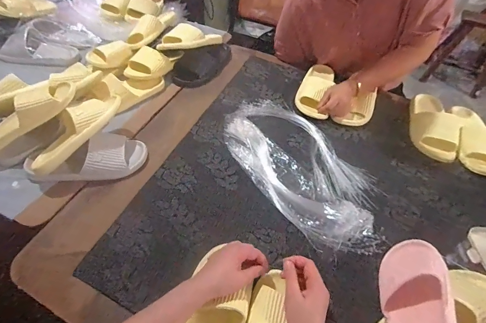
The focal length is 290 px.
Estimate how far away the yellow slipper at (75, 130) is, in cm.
67.1
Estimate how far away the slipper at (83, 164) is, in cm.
68.4
